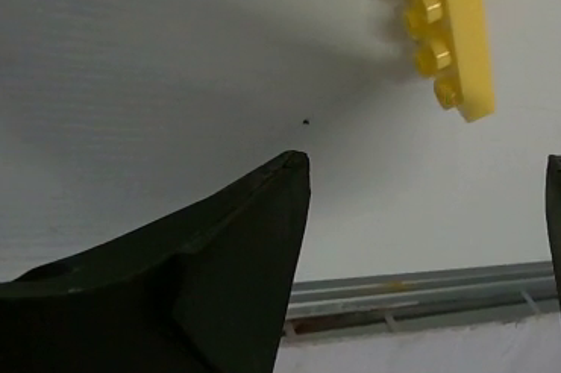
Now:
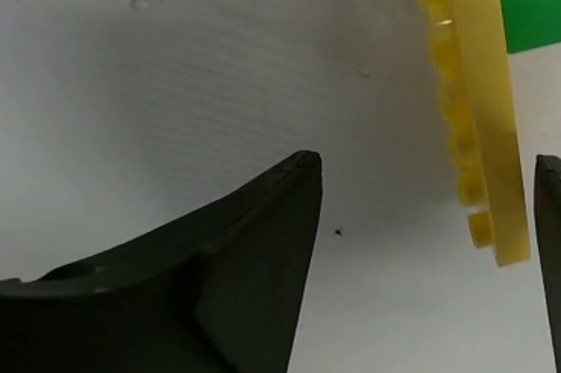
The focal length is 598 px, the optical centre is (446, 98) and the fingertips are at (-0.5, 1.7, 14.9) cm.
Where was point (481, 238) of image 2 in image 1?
[448, 100]
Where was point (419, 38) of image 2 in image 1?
out of view
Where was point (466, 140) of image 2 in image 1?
[434, 3]
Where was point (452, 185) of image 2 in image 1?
[413, 58]
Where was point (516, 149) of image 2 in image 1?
[479, 5]
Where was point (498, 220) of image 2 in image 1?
[466, 76]
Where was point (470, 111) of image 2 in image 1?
out of view
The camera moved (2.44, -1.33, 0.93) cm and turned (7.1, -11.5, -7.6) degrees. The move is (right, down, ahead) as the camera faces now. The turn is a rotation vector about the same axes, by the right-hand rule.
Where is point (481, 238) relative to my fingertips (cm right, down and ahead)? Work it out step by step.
Same point in image 1: (448, 100)
Lens distortion: small
With the camera's turn undone = (448, 100) rotated by (-7.1, 11.5, 7.6) degrees = (565, 184)
Disparity in x = 565 − 481 = 84 px
Pixels from centre = 565 − 446 = 119 px
Depth = (focal length × move right − pixels from centre × move ahead) / disparity = (598 × 2.44 − 119 × 0.93) / 84 = (1459.12 − 110.67) / 84 = 1348.45 / 84 = 16.1 cm
Right of the camera = (x − centre x) × depth / focal length = (481 − 446) × 16.1 / 598 = 0.9 cm
Down from the camera = (y − centre y) × depth / focal length = (238 − 98) × 16.1 / 598 = 3.8 cm
From the fingertips = (right, down, depth) − fingertips = (0.9, 3.8, 16.1) − (-0.5, 1.7, 14.9) = (1.4, 2.1, 1.2) cm
Would closing now pinch that exact spot? no
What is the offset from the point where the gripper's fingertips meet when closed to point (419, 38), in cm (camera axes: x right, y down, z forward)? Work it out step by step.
Same point in image 1: out of view, so can't triangulate
Estimated depth ≈ 15.4 cm
Right of the camera = (x − centre x) × depth / focal length = (419 − 446) × 15.4 / 598 = -0.7 cm
Down from the camera = (y − centre y) × depth / focal length = (38 − 98) × 15.4 / 598 = -1.5 cm
From the fingertips = (right, down, depth) − fingertips = (-0.7, -1.5, 15.4) − (-0.5, 1.7, 14.9) = (-0.2, -3.2, 0.5) cm
Would closing now pinch that exact spot? no
